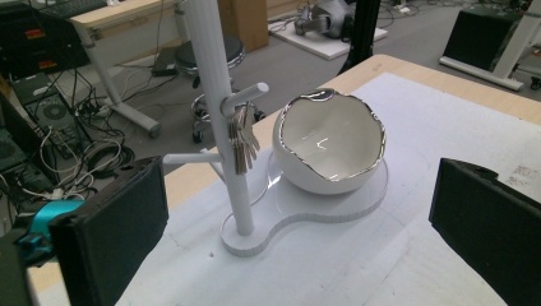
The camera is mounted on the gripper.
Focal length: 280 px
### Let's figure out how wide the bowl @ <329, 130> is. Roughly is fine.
5 inches

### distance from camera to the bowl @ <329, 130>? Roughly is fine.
15 inches

